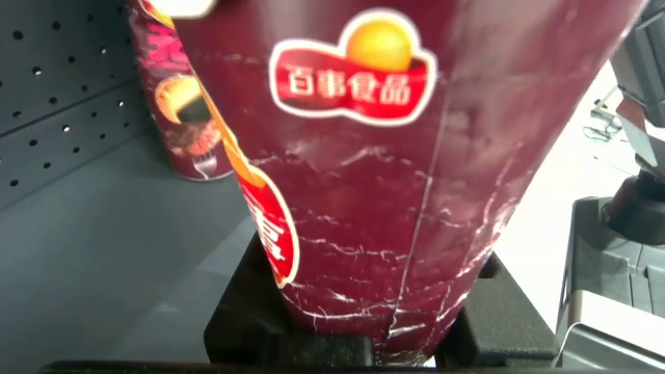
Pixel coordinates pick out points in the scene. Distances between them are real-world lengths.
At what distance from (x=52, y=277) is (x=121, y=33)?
0.201m

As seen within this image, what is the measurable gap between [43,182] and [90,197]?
0.131 feet

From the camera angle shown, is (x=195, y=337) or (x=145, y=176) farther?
(x=145, y=176)

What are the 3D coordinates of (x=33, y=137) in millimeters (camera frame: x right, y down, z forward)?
(-233, -40, 261)

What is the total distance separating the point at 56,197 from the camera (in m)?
0.278

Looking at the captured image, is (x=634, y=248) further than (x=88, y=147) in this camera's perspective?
Yes

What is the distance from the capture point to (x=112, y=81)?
11.74 inches

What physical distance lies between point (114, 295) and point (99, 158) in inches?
5.72

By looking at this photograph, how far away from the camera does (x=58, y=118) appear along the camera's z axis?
0.271 metres

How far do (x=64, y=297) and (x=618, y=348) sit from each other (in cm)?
52.1

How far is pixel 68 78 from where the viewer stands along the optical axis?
0.264 metres

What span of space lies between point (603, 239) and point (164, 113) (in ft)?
1.836

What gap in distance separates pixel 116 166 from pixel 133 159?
0.016 m

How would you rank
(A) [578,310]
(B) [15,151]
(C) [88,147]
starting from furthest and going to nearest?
(A) [578,310], (C) [88,147], (B) [15,151]

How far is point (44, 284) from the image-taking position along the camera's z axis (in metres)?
0.232

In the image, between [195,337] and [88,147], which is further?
[88,147]

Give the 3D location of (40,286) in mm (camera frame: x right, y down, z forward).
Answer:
(-202, 66, 230)

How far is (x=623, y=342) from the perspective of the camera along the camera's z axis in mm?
366

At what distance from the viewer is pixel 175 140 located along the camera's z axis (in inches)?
11.15

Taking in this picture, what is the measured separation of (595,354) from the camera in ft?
1.239

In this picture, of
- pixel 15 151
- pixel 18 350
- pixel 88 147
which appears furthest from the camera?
pixel 88 147

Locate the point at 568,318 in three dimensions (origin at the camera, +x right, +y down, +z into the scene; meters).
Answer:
(0.273, 0.150, 0.392)

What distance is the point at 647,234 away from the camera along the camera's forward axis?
1.464ft
